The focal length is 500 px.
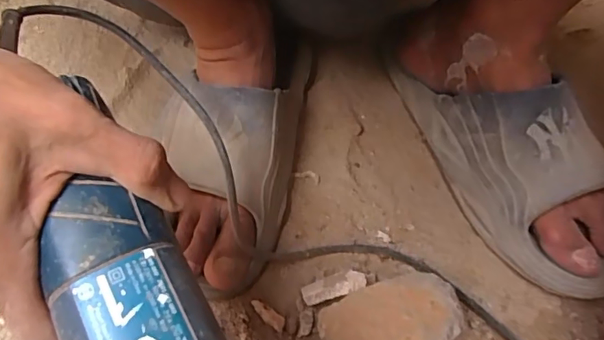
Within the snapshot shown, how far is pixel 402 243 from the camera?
43.6cm

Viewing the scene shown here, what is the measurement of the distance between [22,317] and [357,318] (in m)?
0.222

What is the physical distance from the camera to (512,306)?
0.414m

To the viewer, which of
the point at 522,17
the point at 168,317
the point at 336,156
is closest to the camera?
the point at 168,317

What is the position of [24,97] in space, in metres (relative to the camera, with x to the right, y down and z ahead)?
(-0.112, -0.029, 0.187)

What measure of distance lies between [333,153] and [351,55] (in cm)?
13.1

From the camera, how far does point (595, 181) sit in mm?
423

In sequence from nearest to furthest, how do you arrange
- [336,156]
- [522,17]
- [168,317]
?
[168,317] < [522,17] < [336,156]

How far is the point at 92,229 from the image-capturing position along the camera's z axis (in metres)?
0.198

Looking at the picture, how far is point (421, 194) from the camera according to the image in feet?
1.519

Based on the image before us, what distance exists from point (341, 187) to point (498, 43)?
0.165 metres

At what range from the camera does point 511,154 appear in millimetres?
416

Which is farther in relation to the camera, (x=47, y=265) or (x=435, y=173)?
(x=435, y=173)

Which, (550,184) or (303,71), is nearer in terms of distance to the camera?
(550,184)

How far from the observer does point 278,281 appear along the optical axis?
0.393 meters

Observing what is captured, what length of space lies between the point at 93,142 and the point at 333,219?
0.268 m

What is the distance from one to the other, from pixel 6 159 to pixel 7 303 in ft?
0.194

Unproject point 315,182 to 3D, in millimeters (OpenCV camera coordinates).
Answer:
(9, 11, 451)

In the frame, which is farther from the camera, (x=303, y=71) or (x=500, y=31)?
(x=303, y=71)

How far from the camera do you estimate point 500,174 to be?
16.62 inches

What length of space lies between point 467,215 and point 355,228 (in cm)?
9.3

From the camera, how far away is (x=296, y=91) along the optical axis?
48.2cm

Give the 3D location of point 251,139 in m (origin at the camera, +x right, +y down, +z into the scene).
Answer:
(-0.039, -0.023, 0.378)
